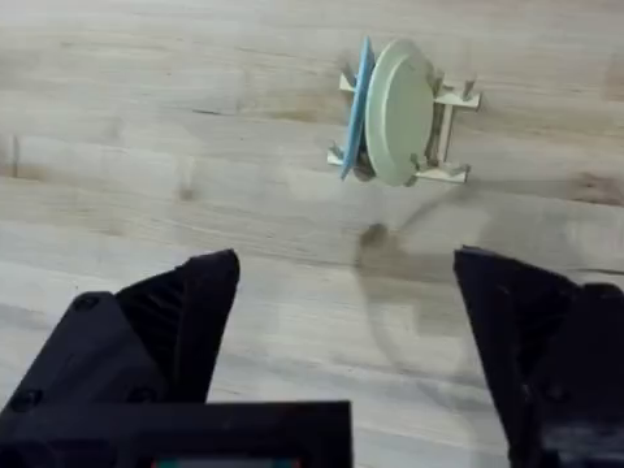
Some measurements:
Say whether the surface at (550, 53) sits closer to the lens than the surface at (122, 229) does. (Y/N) Y
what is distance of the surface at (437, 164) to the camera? 0.419 m
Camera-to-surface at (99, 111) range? 0.507 m
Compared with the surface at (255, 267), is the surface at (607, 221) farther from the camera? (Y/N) N
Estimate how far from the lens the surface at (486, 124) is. 0.420 m
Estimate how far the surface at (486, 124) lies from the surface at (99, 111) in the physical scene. 0.389 m
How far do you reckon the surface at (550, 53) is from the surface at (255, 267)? 0.336 m
